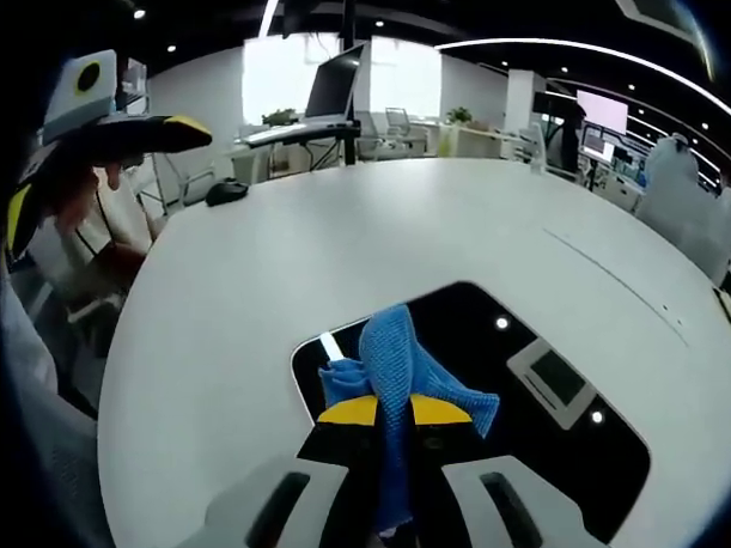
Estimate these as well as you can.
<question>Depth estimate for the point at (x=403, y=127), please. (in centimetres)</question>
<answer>354.4</answer>
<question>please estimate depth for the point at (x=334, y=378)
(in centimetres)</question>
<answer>12.7</answer>
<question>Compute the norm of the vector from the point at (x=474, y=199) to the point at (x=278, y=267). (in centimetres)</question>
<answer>33.7</answer>
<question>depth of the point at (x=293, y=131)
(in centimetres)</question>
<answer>53.9</answer>
